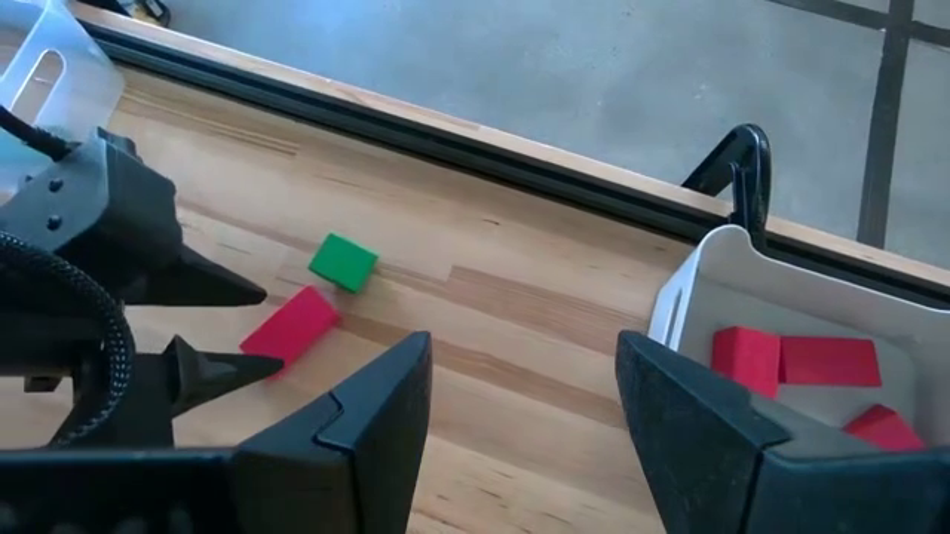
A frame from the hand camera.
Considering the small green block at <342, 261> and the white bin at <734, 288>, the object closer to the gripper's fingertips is the small green block.
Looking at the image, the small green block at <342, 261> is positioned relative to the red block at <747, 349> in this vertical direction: up.
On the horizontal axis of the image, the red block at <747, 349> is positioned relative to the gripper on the right.
